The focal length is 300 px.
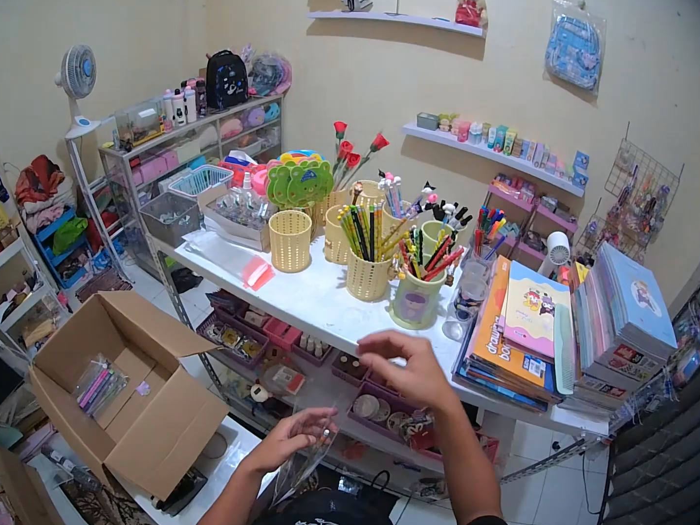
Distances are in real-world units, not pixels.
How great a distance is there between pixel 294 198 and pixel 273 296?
0.205 metres

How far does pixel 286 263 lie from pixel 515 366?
0.476 metres

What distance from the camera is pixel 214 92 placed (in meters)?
1.663

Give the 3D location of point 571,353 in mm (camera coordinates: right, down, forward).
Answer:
(409, 166, 423)

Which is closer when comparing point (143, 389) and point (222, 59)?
point (143, 389)

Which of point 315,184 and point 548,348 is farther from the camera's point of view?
point 315,184

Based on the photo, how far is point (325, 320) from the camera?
543 mm

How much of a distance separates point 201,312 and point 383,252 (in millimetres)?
1562

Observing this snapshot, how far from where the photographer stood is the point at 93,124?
3.852ft

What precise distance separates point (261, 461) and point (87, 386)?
68.6 centimetres

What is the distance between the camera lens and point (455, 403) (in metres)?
0.348

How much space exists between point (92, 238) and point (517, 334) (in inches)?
111.79

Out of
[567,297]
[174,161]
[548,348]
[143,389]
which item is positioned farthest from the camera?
[174,161]

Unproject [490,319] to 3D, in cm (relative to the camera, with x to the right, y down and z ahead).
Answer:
(25.5, 10.3, 49.8)

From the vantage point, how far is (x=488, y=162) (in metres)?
1.654

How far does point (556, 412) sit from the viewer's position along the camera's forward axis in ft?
1.385

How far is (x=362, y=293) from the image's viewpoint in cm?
58.1

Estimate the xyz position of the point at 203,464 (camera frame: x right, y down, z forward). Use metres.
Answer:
(-0.366, 0.539, 0.591)

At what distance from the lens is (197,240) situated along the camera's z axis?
2.064ft

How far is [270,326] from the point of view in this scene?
980 mm

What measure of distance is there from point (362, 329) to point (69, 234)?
2231 mm

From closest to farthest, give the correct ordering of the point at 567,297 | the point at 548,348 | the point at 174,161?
the point at 548,348 → the point at 567,297 → the point at 174,161

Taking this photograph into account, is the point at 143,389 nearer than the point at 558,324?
No
